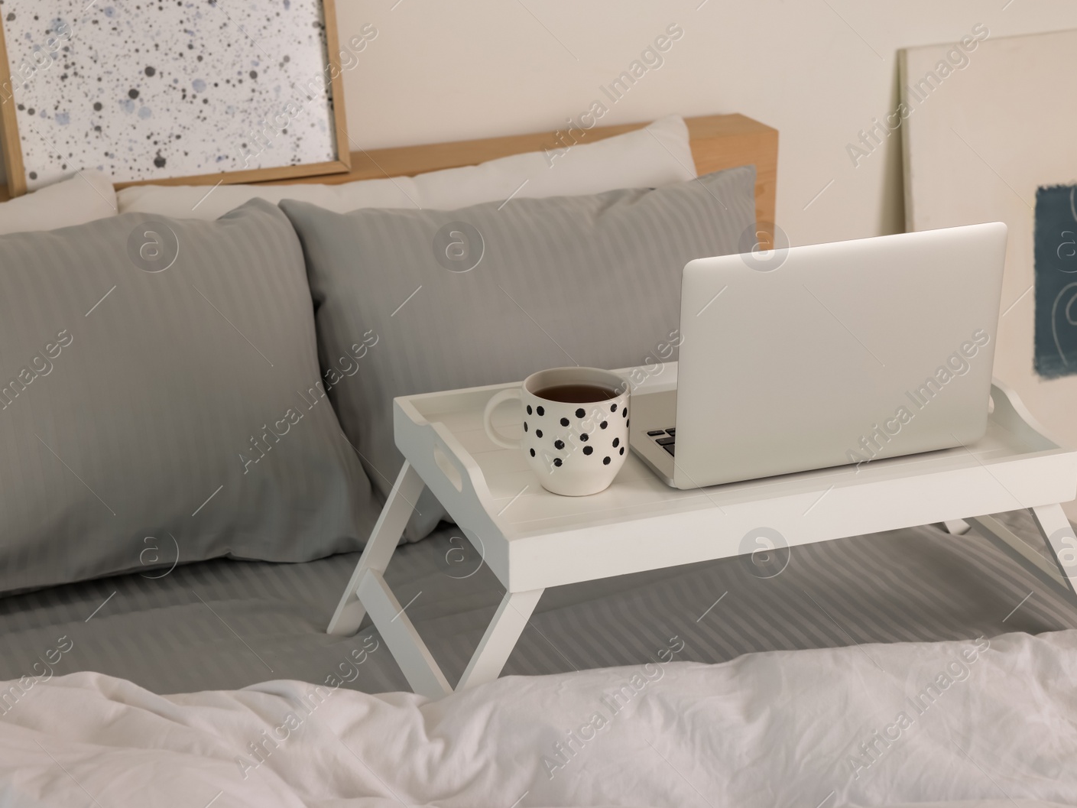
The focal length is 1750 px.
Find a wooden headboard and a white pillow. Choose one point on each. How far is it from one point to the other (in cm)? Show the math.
Wooden headboard: at (701, 134), depth ≈ 216.9 cm
White pillow: at (462, 183), depth ≈ 197.7 cm
Difference in the image plane ≈ 29.3 cm
Depth difference = 216.9 - 197.7 = 19.2 cm
Distance = sqrt(difference in the image plane^2 + depth difference^2) = sqrt(29.3^2 + 19.2^2) = 35.0 cm
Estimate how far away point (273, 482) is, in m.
1.73
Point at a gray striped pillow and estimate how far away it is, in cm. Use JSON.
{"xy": [504, 288], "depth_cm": 180.1}
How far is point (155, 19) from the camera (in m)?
1.90
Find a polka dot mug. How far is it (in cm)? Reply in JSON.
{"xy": [569, 426], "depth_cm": 143.4}
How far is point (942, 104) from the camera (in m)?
2.37
